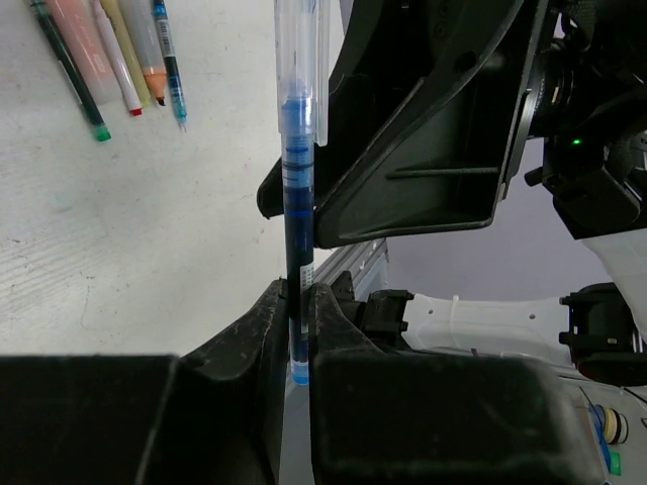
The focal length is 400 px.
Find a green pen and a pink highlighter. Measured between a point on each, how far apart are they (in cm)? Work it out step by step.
Green pen: at (86, 95), depth ≈ 28.4 cm
Pink highlighter: at (73, 19), depth ≈ 26.9 cm
Difference across the image ≈ 4.6 cm
Depth difference = 28.4 - 26.9 = 1.5 cm
Straight-line distance = √(difference across the image² + depth difference²) = √(4.6² + 1.5²) = 4.8 cm
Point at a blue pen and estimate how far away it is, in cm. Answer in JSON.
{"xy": [163, 27], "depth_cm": 34.1}
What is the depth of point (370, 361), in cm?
3.5
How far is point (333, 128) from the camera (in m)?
0.168
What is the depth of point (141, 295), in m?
0.341
